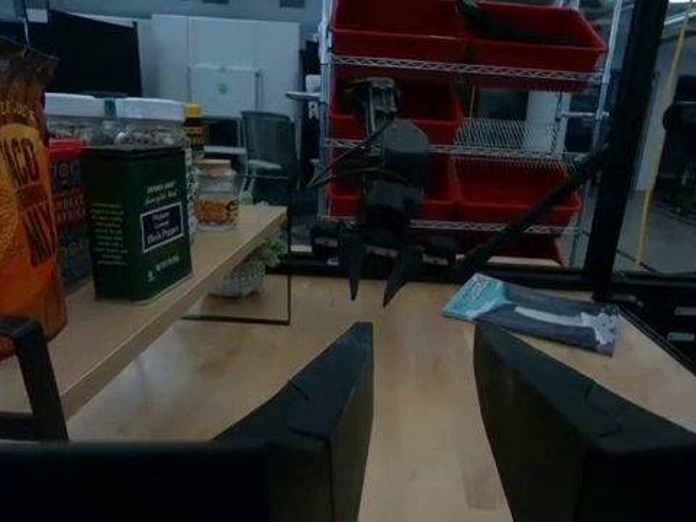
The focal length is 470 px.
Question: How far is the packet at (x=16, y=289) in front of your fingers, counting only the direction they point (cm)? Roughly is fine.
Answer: About 8 centimetres.

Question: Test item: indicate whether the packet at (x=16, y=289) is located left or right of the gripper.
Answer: Left.

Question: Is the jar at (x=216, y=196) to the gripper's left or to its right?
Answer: Left.

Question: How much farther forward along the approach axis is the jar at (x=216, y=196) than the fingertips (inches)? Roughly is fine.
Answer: About 12 inches.

